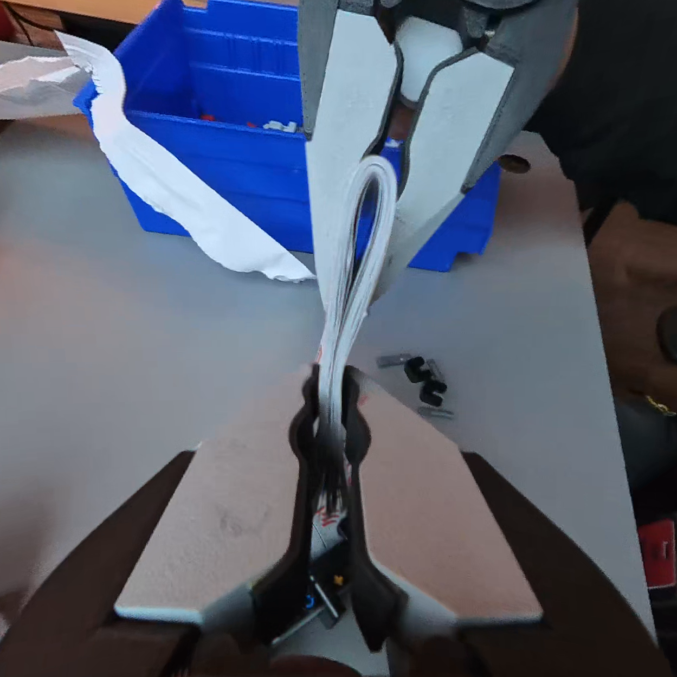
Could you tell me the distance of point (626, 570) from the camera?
0.774ft

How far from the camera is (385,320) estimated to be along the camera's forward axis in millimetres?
351

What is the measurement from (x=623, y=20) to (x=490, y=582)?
1.032 feet

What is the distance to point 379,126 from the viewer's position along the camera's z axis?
175mm

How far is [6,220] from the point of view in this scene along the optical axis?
0.389 meters

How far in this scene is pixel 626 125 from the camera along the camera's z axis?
0.962ft

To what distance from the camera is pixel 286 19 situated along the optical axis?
1.490ft

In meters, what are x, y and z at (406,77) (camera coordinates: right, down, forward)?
(0.026, -0.097, 0.191)

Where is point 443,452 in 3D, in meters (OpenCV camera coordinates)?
(0.023, 0.026, 0.093)

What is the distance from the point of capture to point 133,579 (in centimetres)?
6.3

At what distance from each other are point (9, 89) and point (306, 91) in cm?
31.0

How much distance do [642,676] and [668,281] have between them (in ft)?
6.054

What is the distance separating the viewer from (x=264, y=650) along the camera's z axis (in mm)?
193

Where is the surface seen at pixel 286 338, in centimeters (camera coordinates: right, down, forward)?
(-3.9, 0.5, 33.0)

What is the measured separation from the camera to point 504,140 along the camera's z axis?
0.171 m
